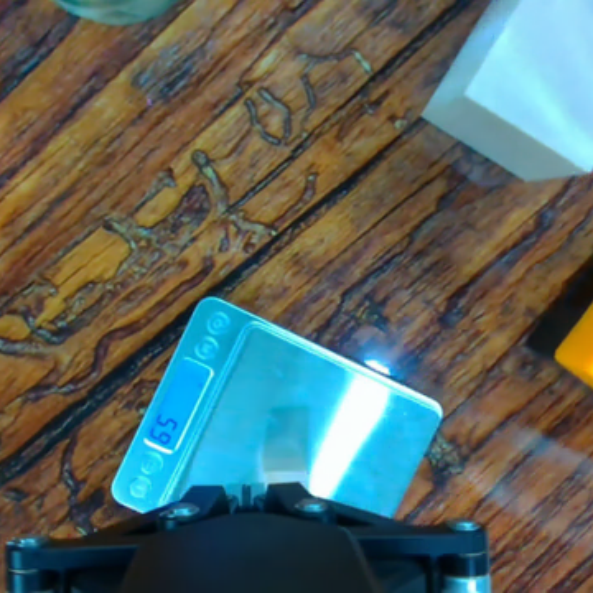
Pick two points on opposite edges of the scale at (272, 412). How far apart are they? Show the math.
Real span ~ 12.4 cm
Edges: (155, 394), (397, 506)
Span in the image = sqrt((397 - 155)**2 + (506 - 394)**2) = 267 px
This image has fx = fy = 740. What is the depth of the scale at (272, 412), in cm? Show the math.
Depth = focal length * real span / span in the image = 740 * 12.4 / 267 = 34.4 cm
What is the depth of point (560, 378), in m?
0.354
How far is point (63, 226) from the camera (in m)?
0.332
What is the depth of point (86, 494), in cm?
34.7
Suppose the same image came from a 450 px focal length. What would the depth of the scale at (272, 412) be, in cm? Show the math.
Depth = focal length * real span / span in the image = 450 * 12.4 / 267 = 20.9 cm
